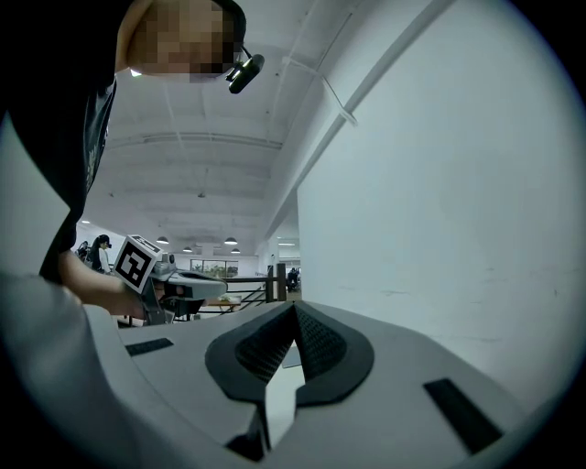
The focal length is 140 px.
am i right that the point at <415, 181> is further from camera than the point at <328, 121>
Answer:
no
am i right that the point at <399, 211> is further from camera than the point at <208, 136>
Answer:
no
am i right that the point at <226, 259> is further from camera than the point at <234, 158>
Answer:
yes
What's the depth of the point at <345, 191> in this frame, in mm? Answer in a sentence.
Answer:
It's 805mm away.
